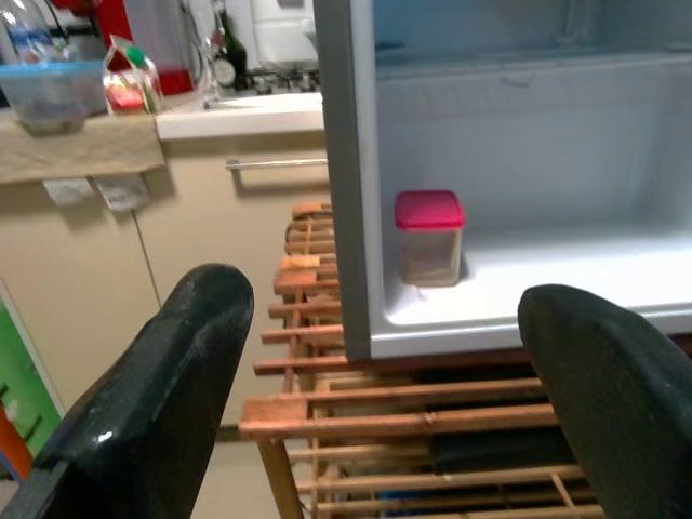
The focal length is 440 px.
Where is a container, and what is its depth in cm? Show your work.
Position in the image: (430, 216)
Endpoints: (401, 238), (461, 238)
Apparent size = 461 − 401 = 60 px
Physical size ≈ 5.3 cm
Distance = focal length × physical size ÷ apparent size = 440 × 5.3 ÷ 60 = 38.9 cm
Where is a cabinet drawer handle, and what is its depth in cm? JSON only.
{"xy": [265, 164], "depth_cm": 70.8}
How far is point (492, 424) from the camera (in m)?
0.330
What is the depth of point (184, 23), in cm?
98.1
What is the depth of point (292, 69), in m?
0.903
